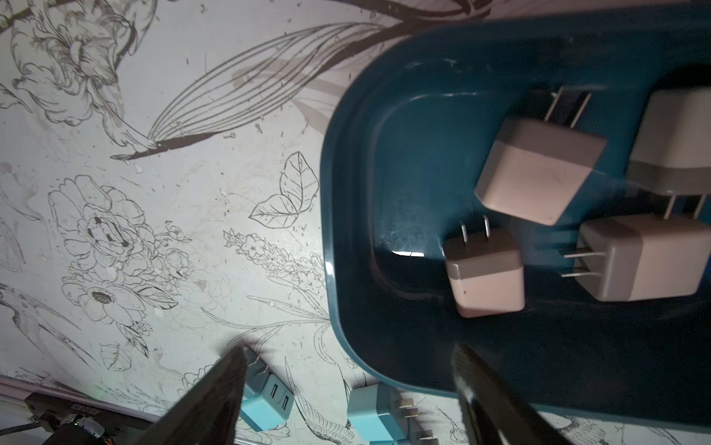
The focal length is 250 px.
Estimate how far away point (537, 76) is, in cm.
13.3
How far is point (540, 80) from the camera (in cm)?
13.4
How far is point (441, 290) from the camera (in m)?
0.191
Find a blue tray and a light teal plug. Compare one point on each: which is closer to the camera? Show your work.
Blue tray: at (606, 360), depth: about 15.1 cm
Light teal plug: at (265, 408), depth: about 24.3 cm
Comparison: 15.1 < 24.3
Answer: blue tray
